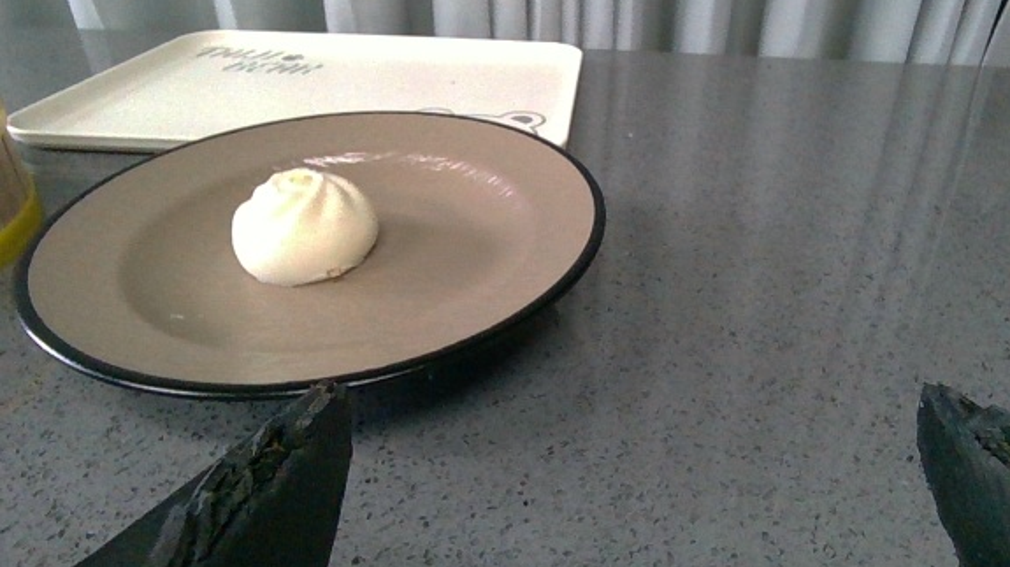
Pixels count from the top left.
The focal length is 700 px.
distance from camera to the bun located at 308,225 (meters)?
It's 0.274 meters away.

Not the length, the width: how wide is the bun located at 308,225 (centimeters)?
Roughly 5.7 centimeters.

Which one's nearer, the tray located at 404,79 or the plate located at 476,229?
The nearer one is the plate.

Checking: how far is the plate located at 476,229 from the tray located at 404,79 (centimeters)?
~32.9 centimeters

